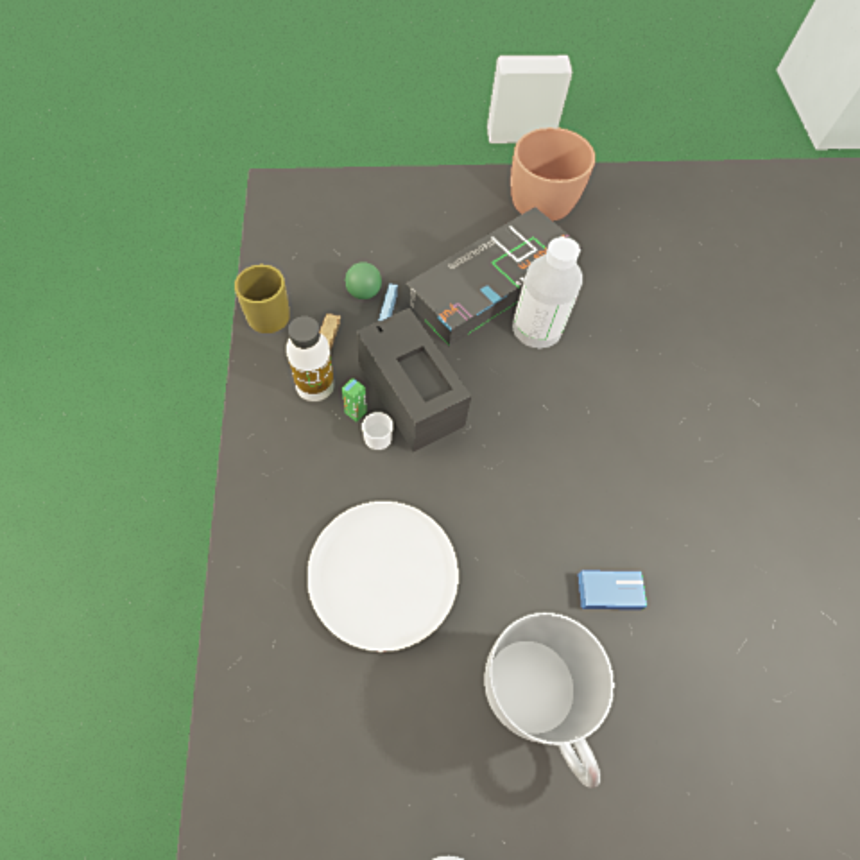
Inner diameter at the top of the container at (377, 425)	29mm
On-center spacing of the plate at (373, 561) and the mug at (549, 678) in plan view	165mm
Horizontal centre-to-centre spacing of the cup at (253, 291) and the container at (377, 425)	208mm
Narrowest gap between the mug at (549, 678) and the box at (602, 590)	45mm
